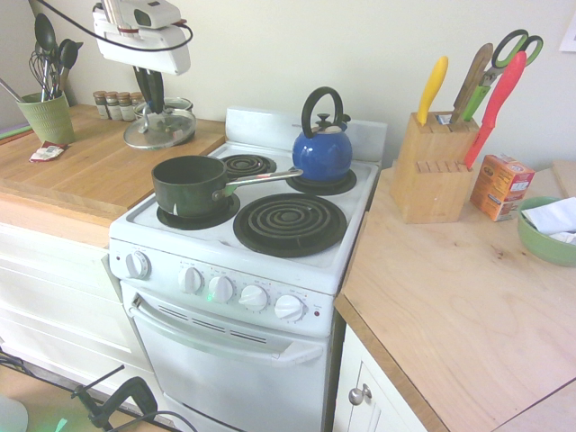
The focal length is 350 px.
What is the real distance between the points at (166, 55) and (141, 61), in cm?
6.8
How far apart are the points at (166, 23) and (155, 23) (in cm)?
2.3
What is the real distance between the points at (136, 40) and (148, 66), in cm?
4.6
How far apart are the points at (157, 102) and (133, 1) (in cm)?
18.5
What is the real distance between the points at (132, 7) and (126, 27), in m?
0.048
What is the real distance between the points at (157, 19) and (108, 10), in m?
0.091
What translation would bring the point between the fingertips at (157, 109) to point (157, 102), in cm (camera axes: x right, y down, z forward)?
0.9, -0.8, -2.4
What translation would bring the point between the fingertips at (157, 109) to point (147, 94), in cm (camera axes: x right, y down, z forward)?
-0.9, -2.1, -2.8
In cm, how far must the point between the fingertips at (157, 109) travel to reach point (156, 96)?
3.8
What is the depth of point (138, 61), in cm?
65.3
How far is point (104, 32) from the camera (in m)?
0.653
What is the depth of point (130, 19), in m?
0.579
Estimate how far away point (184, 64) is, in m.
0.628
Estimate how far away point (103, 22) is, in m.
0.636
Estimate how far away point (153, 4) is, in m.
0.580
